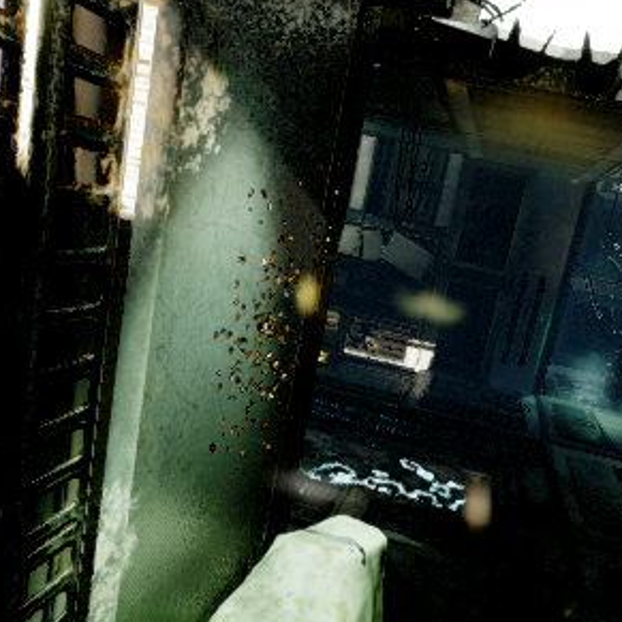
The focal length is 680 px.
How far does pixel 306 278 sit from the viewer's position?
3.29m

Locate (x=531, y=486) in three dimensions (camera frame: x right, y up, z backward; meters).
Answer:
(2.85, -2.26, -8.40)

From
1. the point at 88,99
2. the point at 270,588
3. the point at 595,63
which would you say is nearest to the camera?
the point at 88,99

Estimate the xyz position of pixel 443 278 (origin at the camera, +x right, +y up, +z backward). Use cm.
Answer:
(268, 61, -1359)

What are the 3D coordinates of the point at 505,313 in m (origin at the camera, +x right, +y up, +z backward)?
(3.96, -0.06, -13.59)

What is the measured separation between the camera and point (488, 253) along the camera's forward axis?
13.3 meters

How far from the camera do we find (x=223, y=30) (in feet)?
6.40

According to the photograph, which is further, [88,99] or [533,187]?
[533,187]

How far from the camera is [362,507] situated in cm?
675

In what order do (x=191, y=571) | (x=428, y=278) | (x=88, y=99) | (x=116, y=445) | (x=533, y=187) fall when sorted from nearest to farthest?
(x=88, y=99) < (x=116, y=445) < (x=191, y=571) < (x=533, y=187) < (x=428, y=278)

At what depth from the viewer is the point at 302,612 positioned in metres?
2.22

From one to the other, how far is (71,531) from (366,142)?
42.6ft

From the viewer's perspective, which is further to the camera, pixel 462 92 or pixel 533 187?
pixel 533 187

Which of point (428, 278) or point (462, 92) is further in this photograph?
point (428, 278)

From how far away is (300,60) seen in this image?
2580 millimetres

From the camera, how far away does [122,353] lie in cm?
171

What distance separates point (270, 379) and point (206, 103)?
1.41 m

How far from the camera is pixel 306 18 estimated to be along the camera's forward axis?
2.55 meters

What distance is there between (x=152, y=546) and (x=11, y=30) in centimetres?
154

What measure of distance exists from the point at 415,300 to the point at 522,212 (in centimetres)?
271

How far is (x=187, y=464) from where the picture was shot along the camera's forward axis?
232 centimetres

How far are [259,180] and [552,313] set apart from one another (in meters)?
12.0

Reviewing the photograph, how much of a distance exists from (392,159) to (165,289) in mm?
12504
